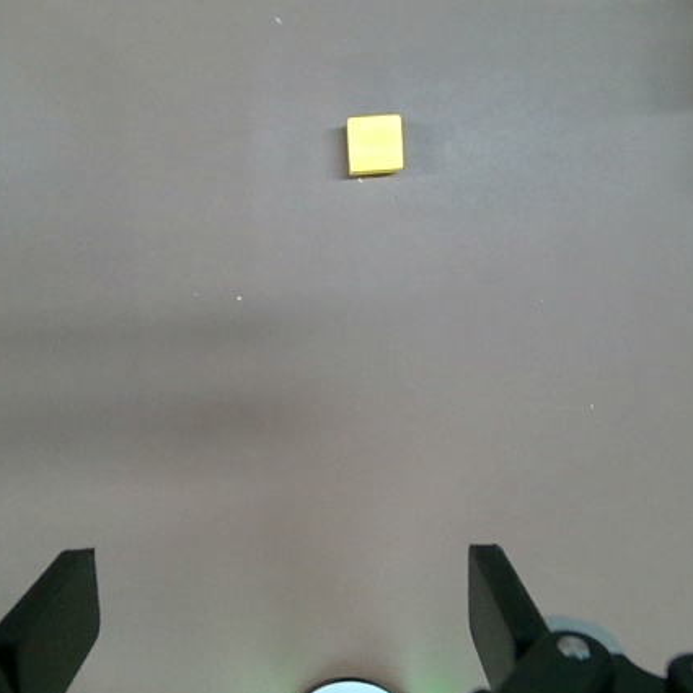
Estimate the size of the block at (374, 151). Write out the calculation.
Real size ≈ 5.6 cm
Edge pixels: (373, 114), (376, 176)
Size in the image = sqrt((376 - 373)^2 + (176 - 114)^2) = 62 px
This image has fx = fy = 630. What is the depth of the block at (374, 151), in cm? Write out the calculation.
Distance = focal length * real size / size in the image = 630 * 5.6 / 62 = 56.9 cm
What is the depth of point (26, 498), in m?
0.70
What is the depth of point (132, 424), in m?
0.68
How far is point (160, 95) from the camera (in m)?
0.62
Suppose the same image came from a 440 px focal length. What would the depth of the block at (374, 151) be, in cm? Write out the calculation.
Distance = focal length * real size / size in the image = 440 * 5.6 / 62 = 39.7 cm
